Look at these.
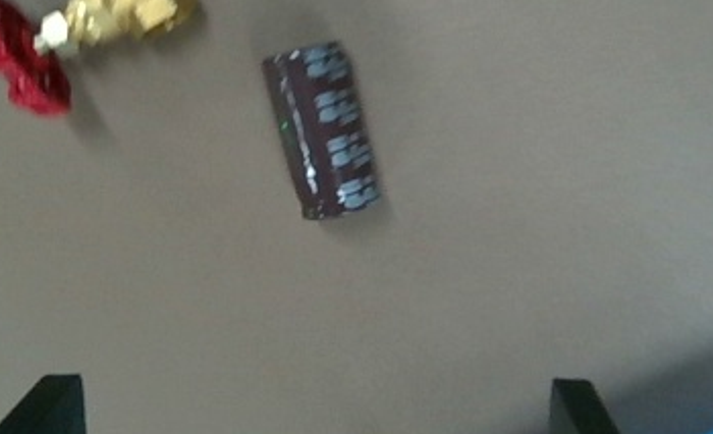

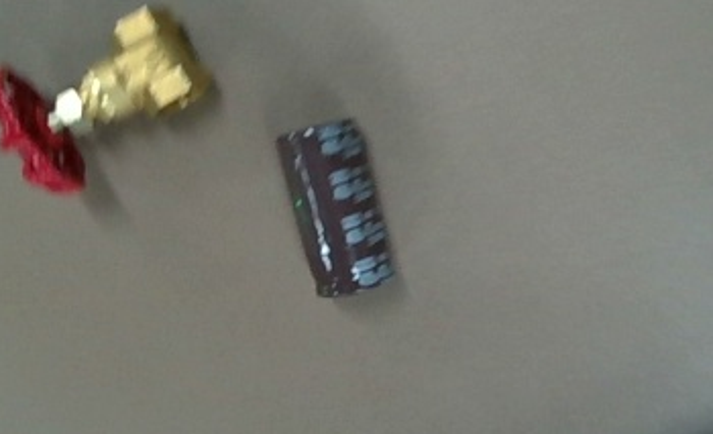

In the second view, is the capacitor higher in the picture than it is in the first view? no
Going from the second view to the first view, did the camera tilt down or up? down
